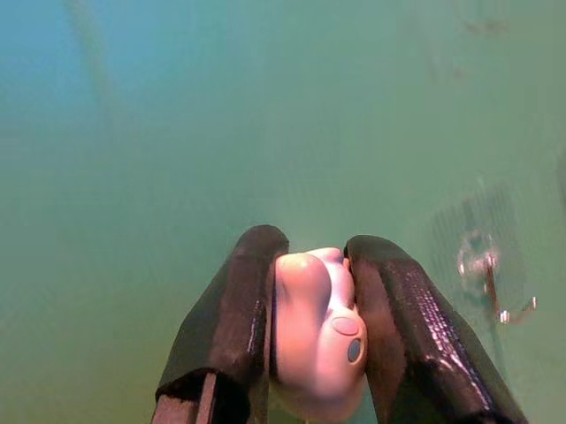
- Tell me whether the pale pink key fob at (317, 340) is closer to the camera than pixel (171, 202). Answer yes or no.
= yes
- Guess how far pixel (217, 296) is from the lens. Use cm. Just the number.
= 6.7
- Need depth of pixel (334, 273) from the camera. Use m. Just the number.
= 0.084
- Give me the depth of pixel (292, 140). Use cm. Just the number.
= 11.5
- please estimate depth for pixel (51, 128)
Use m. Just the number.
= 0.094
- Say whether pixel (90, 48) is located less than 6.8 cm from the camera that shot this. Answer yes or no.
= no
